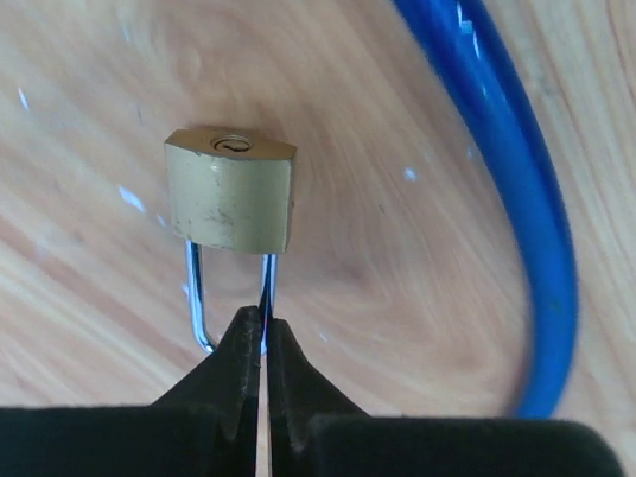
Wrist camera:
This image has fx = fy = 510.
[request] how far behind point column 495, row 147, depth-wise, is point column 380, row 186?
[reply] approximately 21 millimeters
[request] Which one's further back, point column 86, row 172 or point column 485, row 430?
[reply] point column 86, row 172
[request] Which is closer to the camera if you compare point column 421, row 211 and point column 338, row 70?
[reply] point column 338, row 70
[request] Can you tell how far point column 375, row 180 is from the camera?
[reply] approximately 130 millimeters
